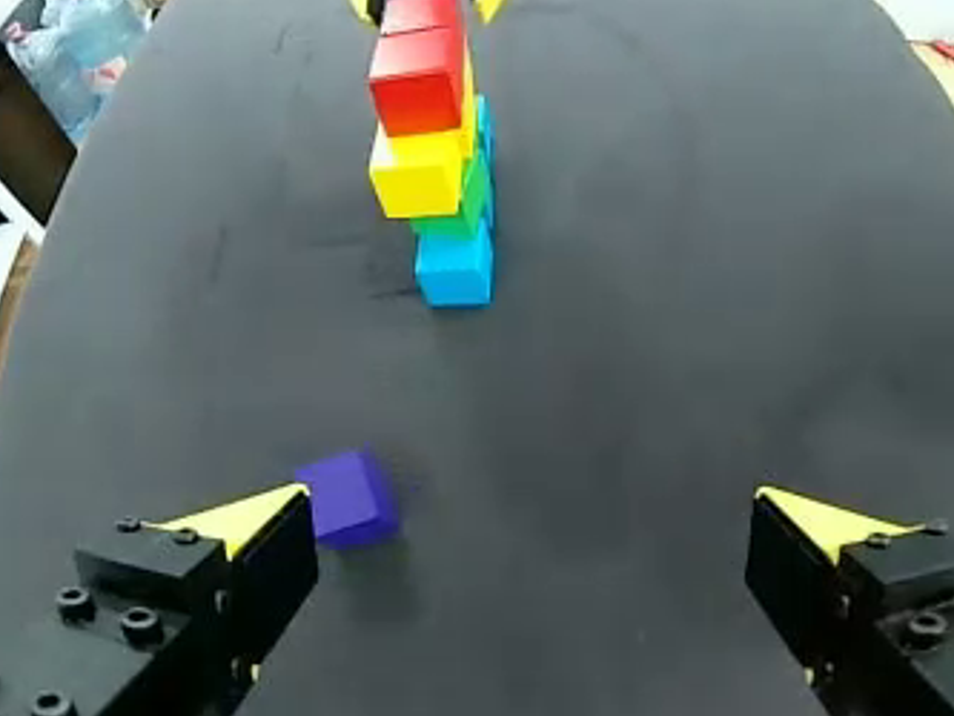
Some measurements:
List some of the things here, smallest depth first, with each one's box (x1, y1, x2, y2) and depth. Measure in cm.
- red cube: [370, 26, 464, 137]; 20.7 cm
- purple cube: [295, 450, 398, 547]; 21.3 cm
- yellow cube: [370, 126, 467, 221]; 22.6 cm
- blue cube: [415, 221, 493, 306]; 26.7 cm
- green cube: [413, 149, 490, 241]; 26.9 cm
- plastic water bottle: [6, 26, 100, 140]; 139.1 cm

